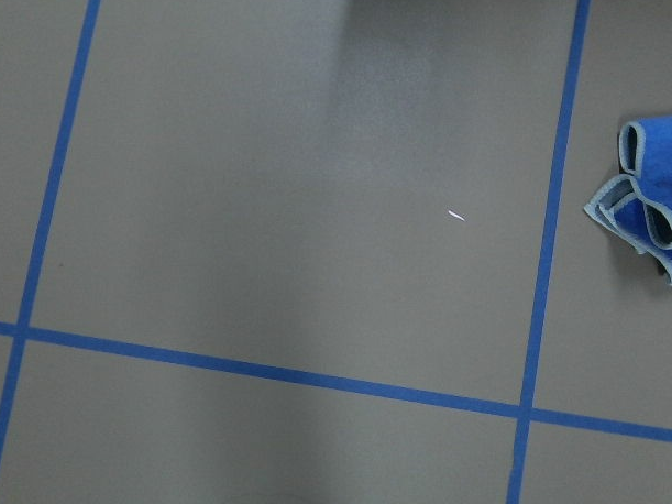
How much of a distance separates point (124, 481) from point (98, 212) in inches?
8.30

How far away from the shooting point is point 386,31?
1.372ft

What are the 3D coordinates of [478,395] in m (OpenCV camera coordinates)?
(0.112, 0.112, 0.397)

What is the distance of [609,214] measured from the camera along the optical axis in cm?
40.0

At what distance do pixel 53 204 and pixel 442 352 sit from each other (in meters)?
0.333

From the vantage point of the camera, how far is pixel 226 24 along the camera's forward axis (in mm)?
419

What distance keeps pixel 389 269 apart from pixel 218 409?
17.3cm

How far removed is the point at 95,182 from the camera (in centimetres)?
41.1

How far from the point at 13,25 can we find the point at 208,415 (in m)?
0.358

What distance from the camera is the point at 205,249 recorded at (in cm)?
40.6

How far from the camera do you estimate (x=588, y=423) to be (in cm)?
39.5

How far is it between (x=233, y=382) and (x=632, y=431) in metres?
0.313

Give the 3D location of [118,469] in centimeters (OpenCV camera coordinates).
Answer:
(-16.8, 16.8, 39.5)

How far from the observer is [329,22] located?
0.419 m

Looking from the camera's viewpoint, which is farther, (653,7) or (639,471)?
(653,7)

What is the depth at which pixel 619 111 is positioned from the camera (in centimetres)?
41.3

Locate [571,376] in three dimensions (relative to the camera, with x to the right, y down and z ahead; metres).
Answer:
(0.184, 0.098, 0.398)

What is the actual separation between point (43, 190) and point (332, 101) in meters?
0.245

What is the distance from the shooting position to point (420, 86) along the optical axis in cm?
41.5

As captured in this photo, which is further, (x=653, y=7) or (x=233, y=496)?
(x=653, y=7)
